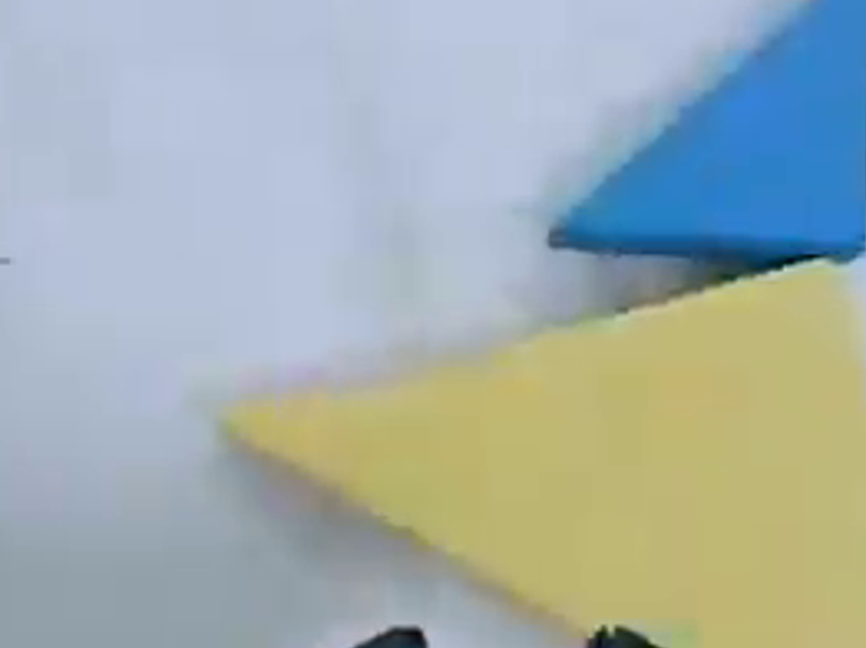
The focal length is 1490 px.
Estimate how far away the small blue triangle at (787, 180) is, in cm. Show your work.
Real span: about 2.4 cm
Edges: (705, 87), (854, 256)
Span in the image = sqrt((854 - 705)^2 + (256 - 87)^2) = 225 px
Distance from the camera = focal length * real span / span in the image = 1490 * 2.4 / 225 = 15.9 cm
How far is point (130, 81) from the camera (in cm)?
16.6
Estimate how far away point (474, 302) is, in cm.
16.5
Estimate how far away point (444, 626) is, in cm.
16.5
